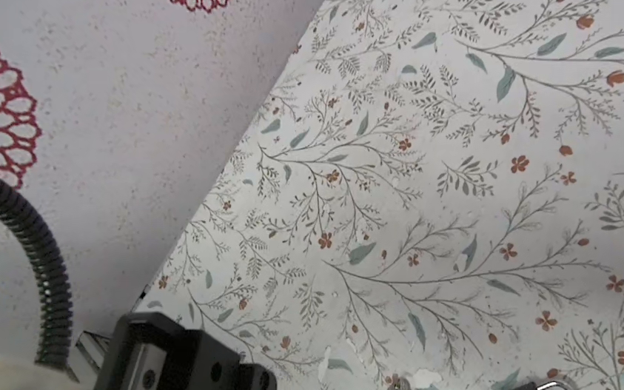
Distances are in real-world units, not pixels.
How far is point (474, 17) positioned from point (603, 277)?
0.316 metres

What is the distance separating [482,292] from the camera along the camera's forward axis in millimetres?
396

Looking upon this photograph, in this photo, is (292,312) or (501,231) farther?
(292,312)

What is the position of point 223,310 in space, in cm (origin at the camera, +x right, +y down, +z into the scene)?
(-9.6, 12.3, 56.7)

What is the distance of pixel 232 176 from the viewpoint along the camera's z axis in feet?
2.217

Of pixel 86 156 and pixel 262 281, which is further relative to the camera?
pixel 86 156

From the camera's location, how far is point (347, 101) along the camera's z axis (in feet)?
1.990

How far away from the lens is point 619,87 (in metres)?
0.405

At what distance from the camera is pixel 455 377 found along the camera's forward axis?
37.6cm

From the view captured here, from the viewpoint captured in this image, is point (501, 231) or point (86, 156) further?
point (86, 156)

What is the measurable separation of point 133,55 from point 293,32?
0.850 ft

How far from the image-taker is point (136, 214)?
0.722 metres

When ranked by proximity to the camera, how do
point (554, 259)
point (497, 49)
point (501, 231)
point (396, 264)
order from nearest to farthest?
point (554, 259), point (501, 231), point (396, 264), point (497, 49)

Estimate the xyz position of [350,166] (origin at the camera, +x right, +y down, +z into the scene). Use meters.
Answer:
(0.046, -0.029, 0.554)

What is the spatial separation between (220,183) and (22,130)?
0.753 ft

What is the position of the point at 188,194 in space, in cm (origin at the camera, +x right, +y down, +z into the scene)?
(-18.0, 0.1, 76.4)

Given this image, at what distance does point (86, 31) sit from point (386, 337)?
49.1 centimetres

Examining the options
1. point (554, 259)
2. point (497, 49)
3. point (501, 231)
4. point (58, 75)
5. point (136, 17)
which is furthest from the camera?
point (136, 17)

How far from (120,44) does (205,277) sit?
0.296 metres

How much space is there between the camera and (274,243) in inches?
22.36

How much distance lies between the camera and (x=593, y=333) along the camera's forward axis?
331 millimetres

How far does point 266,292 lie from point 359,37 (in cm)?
33.1

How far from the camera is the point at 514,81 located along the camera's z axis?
0.473 meters
